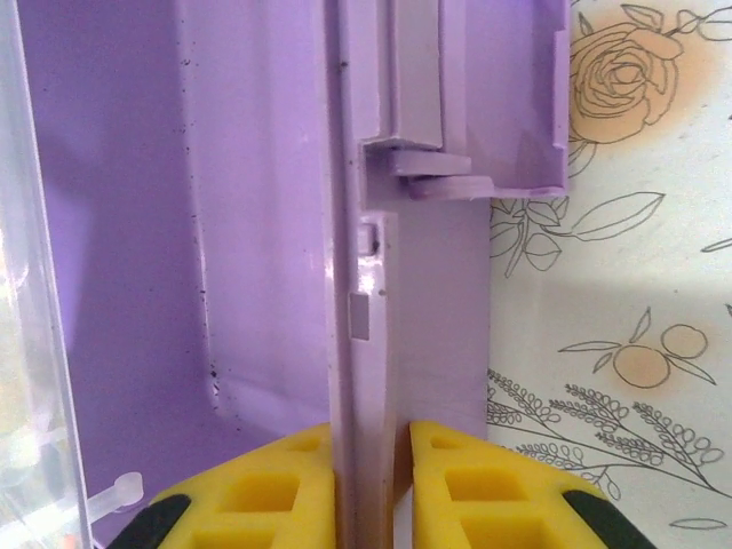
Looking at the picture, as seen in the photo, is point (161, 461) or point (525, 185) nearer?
point (525, 185)

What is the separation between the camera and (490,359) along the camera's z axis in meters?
0.129

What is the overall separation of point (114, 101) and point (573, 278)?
186 mm

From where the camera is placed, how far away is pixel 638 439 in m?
0.109

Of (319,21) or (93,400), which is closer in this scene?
(319,21)

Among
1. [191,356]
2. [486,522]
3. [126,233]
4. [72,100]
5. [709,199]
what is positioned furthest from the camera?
[191,356]

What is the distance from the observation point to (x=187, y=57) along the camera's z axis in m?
0.199

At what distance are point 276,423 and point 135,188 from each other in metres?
0.120

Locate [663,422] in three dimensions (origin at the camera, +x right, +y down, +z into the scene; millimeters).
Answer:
(70, 35, 105)

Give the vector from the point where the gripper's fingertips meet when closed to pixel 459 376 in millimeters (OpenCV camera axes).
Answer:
(21, -10, 19)

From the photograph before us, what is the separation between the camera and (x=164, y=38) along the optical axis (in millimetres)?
194

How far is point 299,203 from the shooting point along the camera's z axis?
0.175 meters

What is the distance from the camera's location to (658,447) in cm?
10.7

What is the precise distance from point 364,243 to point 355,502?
47mm

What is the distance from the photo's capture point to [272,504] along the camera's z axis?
0.072m

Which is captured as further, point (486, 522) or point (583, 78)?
point (583, 78)

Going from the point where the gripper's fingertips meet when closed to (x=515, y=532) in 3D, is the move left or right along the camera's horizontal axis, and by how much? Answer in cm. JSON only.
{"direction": "right", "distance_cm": 1.8}

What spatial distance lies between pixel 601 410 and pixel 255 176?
0.150m

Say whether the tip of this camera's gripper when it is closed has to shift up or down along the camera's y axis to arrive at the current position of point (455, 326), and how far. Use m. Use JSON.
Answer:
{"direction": "up", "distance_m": 0.023}

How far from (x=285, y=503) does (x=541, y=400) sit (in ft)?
0.260

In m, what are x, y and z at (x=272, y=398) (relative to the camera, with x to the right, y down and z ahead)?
(-0.043, 0.056, 0.199)

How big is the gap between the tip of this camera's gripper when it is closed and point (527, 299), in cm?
5.7

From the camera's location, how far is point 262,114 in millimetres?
179

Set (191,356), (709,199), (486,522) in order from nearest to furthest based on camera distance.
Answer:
(486,522) < (709,199) < (191,356)

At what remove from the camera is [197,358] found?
0.220 m

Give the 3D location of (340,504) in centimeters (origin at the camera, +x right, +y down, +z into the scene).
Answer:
(-0.5, 3.8, 7.3)
